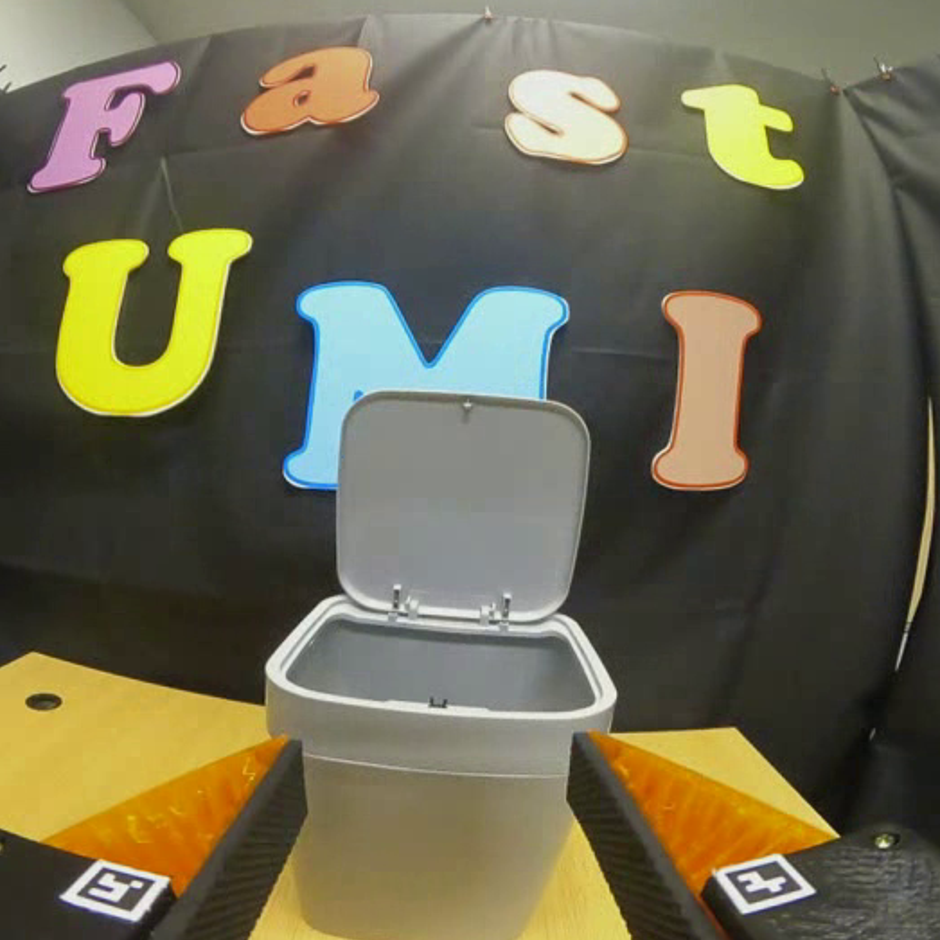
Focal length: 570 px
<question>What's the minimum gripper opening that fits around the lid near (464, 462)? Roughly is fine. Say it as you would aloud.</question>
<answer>Nineteen centimetres.</answer>
